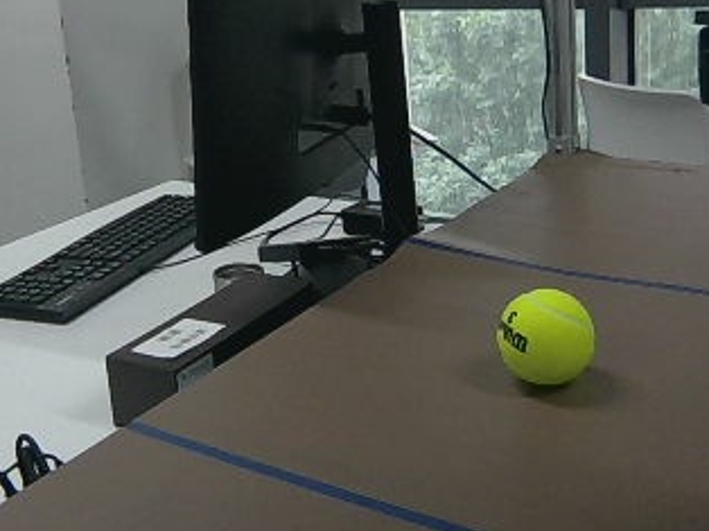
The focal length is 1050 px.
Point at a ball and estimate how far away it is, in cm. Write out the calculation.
Position in the image: (545, 326)
Endpoints: (497, 337), (594, 337)
Apparent size = 594 - 497 = 97 px
True size ~ 6.7 cm
Depth = focal length * true size / apparent size = 1050 * 6.7 / 97 = 72.5 cm
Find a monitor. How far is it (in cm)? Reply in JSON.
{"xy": [294, 37], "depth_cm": 110.1}
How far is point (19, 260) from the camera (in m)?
1.42
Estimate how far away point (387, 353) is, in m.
0.81
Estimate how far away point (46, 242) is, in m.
1.49
